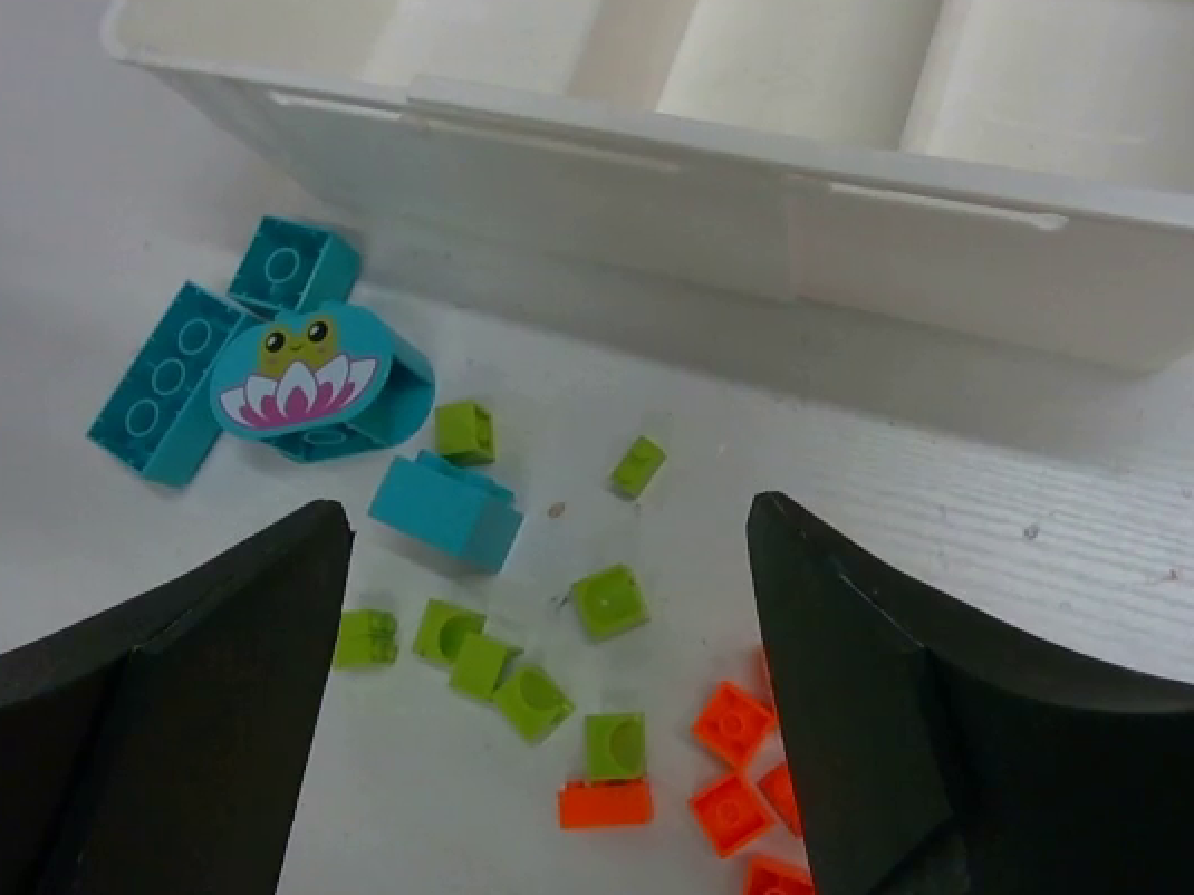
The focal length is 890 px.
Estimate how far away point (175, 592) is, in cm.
10.1
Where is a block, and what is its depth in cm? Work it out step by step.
Pixel: (445, 507)
Edges: (387, 473), (514, 541)
Span in the image = sqrt((514 - 387)^2 + (541 - 473)^2) = 144 px
True span: about 4.1 cm
Depth = focal length * true span / span in the image = 890 * 4.1 / 144 = 25.3 cm
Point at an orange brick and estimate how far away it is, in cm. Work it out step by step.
Pixel: (735, 719)
Edges: (714, 754), (754, 695)
Span in the image = sqrt((754 - 714)^2 + (754 - 695)^2) = 71 px
True span: about 1.8 cm
Depth = focal length * true span / span in the image = 890 * 1.8 / 71 = 22.6 cm
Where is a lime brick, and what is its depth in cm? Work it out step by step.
Pixel: (530, 697)
Edges: (508, 679), (556, 726)
Span in the image = sqrt((556 - 508)^2 + (726 - 679)^2) = 67 px
True span: about 1.7 cm
Depth = focal length * true span / span in the image = 890 * 1.7 / 67 = 22.6 cm
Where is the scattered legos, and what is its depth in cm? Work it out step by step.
Pixel: (610, 601)
Edges: (595, 571), (621, 635)
Span in the image = sqrt((621 - 595)^2 + (635 - 571)^2) = 69 px
True span: about 1.8 cm
Depth = focal length * true span / span in the image = 890 * 1.8 / 69 = 23.2 cm
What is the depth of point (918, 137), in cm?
23.5
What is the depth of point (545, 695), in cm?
23.8
